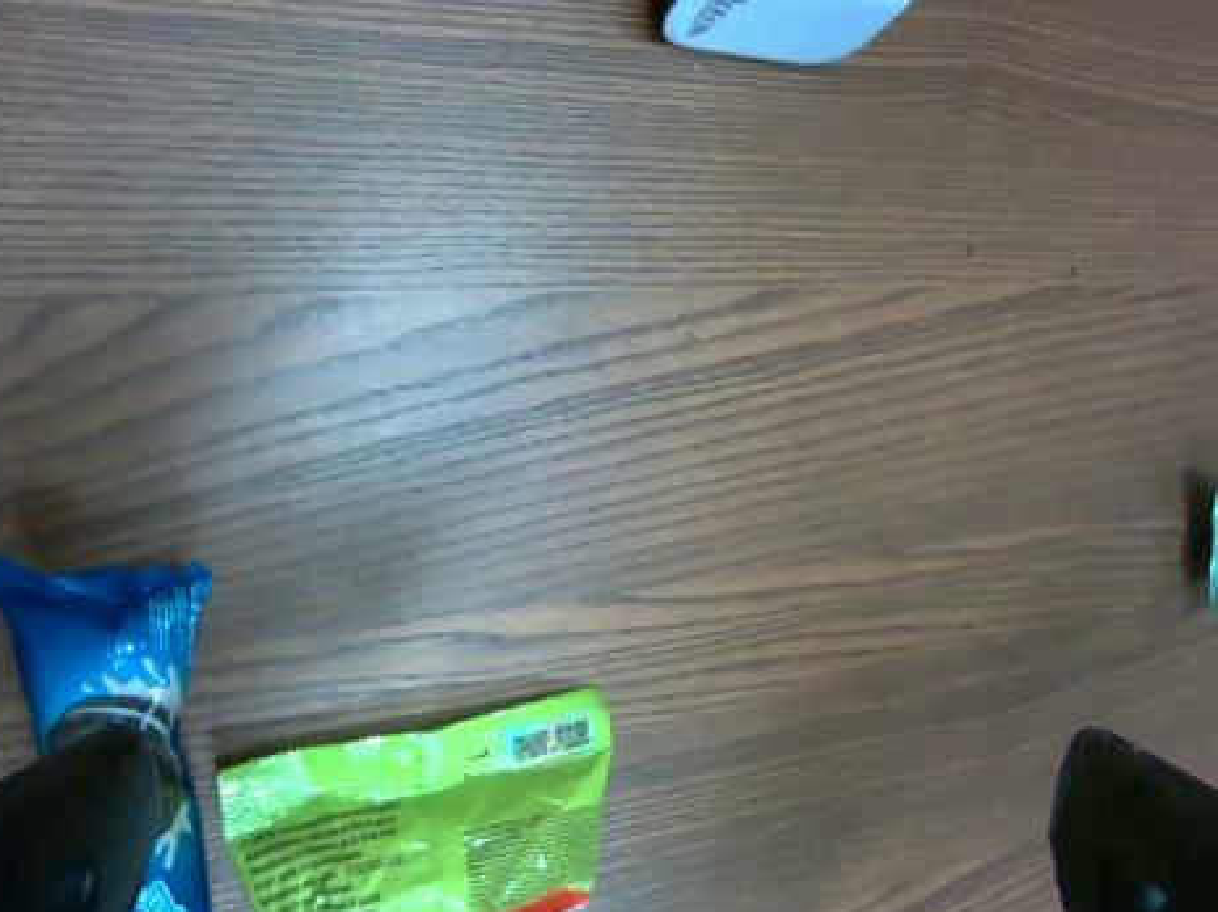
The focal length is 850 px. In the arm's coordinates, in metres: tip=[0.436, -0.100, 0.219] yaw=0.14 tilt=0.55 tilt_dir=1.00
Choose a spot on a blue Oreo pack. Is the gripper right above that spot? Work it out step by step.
Blue Oreo pack: pixel (103, 625)
Spot straight below the gripper: (354, 537)
Error right in the image ≈ -0.076 m
Error up in the image ≈ -0.020 m
Image right, in the arm's axes = (cos(yaw), sin(yaw)) = (cos(0.14), sin(0.14)) = (0.990, 0.140)
Image up, in the arm's axes = (-sin(yaw), cos(yaw)) = (-0.140, 0.990)
Move = error right × image right + error up × image up = -0.076 × (0.990, 0.140) + (-0.020) × (-0.140, 0.990) = (-0.072, -0.030) m
Target = tip + move = (0.436, -0.100) + (-0.072, -0.030) = (0.364, -0.130) m
Length of the move = √((-0.072)² + (-0.030)²) = 0.078 m
Lined up (within 0.02 m)? 0.078 ≥ 0.02, so no
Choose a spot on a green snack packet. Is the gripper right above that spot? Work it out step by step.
Green snack packet: pixel (412, 837)
Spot straight below the gripper: (354, 537)
Error right in the image ≈ 0.017 m
Error up in the image ≈ -0.105 m
Image right, in the arm's axes = (cos(yaw), sin(yaw)) = (cos(0.14), sin(0.14)) = (0.990, 0.140)
Image up, in the arm's axes = (-sin(yaw), cos(yaw)) = (-0.140, 0.990)
Move = error right × image right + error up × image up = 0.017 × (0.990, 0.140) + (-0.105) × (-0.140, 0.990) = (0.032, -0.102) m
Target = tip + move = (0.436, -0.100) + (0.032, -0.102) = (0.468, -0.202) m
Length of the move = √(0.032² + (-0.102)²) = 0.107 m
Lined up (within 0.02 m)? 0.107 ≥ 0.02, so no
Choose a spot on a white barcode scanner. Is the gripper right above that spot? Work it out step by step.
White barcode scanner: pixel (766, 38)
Spot straight below the gripper: (354, 537)
Error right in the image ≈ 0.153 m
Error up in the image ≈ 0.194 m
Image right, in the arm's axes = (cos(yaw), sin(yaw)) = (cos(0.14), sin(0.14)) = (0.990, 0.140)
Image up, in the arm's axes = (-sin(yaw), cos(yaw)) = (-0.140, 0.990)
Move = error right × image right + error up × image up = 0.153 × (0.990, 0.140) + 0.194 × (-0.140, 0.990) = (0.124, 0.213) m
Target = tip + move = (0.436, -0.100) + (0.124, 0.213) = (0.560, 0.113) m
Length of the move = √(0.124² + 0.213²) = 0.246 m
Lined up (within 0.02 m)? 0.246 ≥ 0.02, so no
